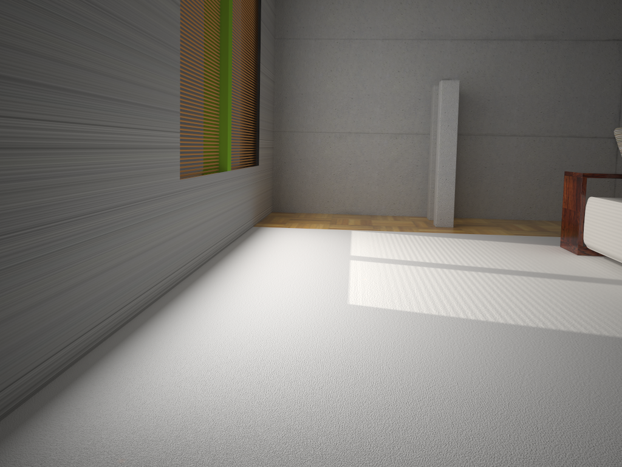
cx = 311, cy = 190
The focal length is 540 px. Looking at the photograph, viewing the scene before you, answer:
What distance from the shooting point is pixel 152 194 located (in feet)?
9.63

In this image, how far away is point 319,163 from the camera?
283 inches

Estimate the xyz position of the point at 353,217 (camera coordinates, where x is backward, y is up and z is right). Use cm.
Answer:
(-692, -35, 55)

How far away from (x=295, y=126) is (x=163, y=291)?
4.33m

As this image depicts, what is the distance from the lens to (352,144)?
7144mm

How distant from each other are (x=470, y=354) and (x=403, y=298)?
875 millimetres

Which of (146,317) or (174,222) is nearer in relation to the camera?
(146,317)

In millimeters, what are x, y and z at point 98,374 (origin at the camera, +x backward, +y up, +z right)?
(-2068, -707, -820)

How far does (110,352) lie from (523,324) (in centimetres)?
201

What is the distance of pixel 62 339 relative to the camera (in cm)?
206

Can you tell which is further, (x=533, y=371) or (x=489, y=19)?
(x=489, y=19)

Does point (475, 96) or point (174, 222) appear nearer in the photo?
point (174, 222)

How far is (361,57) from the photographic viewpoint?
7.04 meters

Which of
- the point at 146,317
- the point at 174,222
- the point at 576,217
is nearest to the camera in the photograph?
the point at 146,317

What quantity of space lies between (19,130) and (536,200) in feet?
21.4

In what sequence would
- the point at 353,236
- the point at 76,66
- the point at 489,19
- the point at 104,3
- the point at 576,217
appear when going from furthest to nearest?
the point at 489,19
the point at 353,236
the point at 576,217
the point at 104,3
the point at 76,66

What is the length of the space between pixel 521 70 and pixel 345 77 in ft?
7.41

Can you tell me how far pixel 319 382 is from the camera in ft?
6.68

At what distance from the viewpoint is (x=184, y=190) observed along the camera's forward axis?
11.5ft

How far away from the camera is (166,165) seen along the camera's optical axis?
3.14 metres

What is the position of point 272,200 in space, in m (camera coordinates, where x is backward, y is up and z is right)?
(-7.27, -0.14, -0.52)

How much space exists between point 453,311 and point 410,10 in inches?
197

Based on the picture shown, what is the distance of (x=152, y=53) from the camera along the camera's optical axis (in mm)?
2881
